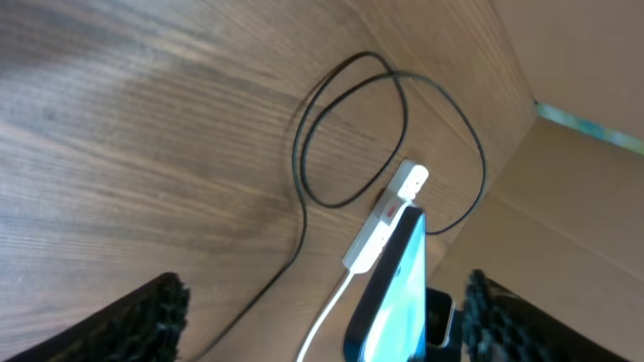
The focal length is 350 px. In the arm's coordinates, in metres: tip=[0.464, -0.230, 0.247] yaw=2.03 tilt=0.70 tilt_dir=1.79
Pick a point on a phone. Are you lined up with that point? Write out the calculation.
Phone: at (439, 300)
Going straight down, the gripper lands at: (111, 57)
Error right in the image ≈ 0.141 m
Error up in the image ≈ -0.167 m
Image right, in the arm's axes = (cos(yaw), sin(yaw)) = (cos(2.03), sin(2.03)) = (-0.443, 0.896)
Image up, in the arm's axes = (-sin(yaw), cos(yaw)) = (-0.896, -0.443)
Move = error right × image right + error up × image up = 0.141 × (-0.443, 0.896) + (-0.167) × (-0.896, -0.443) = (0.087, 0.200) m
New position = tip + move = (0.464, -0.230) + (0.087, 0.200) = (0.551, -0.030) m
Length of the move = √(0.087² + 0.200²) = 0.218 m
Lined up (within 0.02 m)? 0.218 ≥ 0.02, so no
